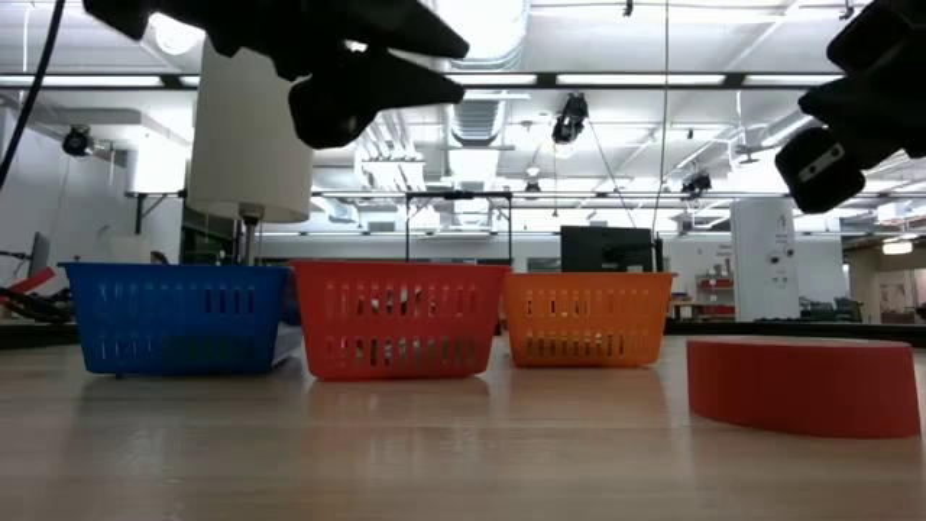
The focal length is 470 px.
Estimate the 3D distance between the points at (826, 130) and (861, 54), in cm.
5.5
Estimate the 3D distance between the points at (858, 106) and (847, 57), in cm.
10.4
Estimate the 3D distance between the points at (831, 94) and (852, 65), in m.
0.103
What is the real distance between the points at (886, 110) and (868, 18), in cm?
10.1
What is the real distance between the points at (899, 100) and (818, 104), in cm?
4.2
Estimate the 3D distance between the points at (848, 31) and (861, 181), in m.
0.109
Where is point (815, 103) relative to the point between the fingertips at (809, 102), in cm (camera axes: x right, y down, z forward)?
0.0, 0.2, -0.5
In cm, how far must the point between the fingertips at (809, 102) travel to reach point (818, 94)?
0.5
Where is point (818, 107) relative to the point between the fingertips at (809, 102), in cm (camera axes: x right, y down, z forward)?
0.3, 0.5, -0.4
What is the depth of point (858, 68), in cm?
34.4
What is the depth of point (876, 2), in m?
0.320
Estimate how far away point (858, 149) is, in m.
0.304
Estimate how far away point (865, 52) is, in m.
0.337
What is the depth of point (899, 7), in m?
0.312
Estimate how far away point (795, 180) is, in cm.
37.8
